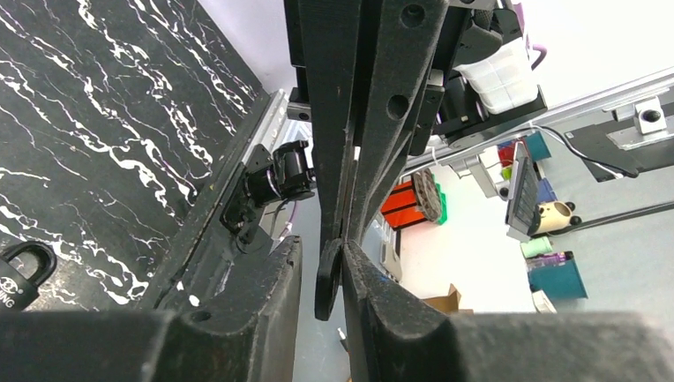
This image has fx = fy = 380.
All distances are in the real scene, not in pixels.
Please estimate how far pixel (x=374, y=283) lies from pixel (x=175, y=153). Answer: 529 mm
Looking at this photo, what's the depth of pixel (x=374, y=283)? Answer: 94 mm
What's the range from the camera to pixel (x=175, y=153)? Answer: 555 mm
